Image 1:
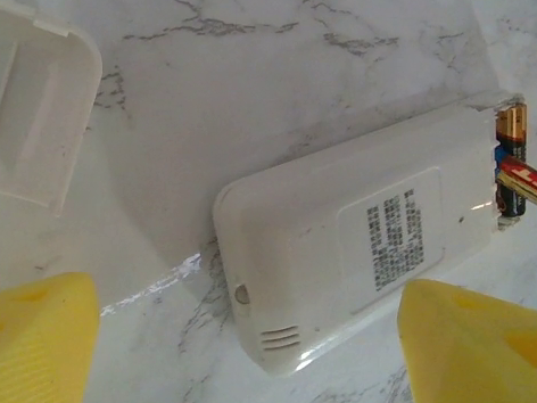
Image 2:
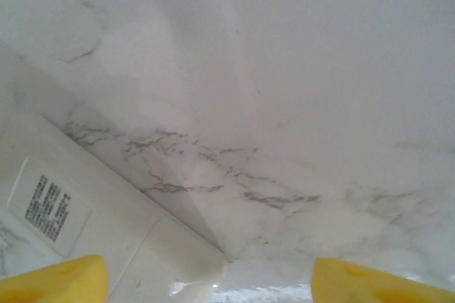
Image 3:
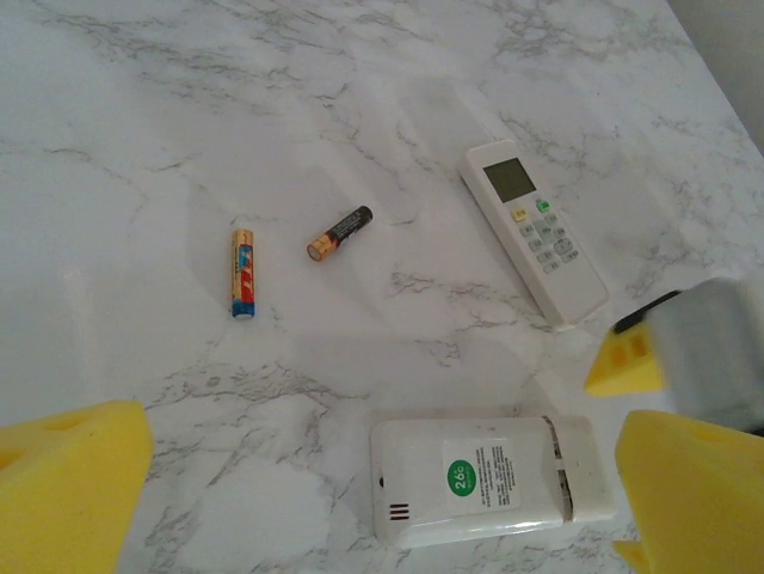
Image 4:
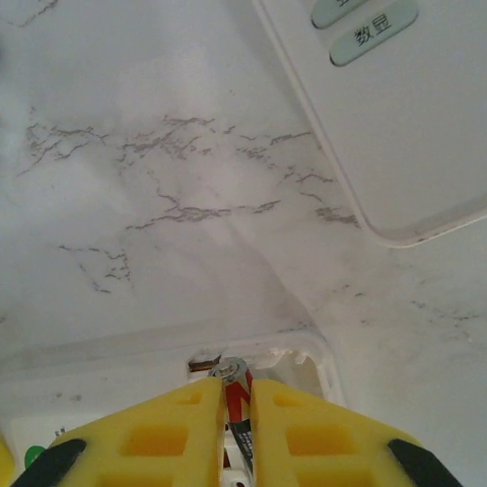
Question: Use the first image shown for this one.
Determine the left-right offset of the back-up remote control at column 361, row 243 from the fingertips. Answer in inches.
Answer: 1.2 in to the right

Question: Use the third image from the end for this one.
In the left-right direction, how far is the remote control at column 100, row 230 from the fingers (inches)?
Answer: 1.9 in to the left

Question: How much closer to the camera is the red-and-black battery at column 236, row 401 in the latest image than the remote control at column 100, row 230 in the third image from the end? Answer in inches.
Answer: 1.5 in

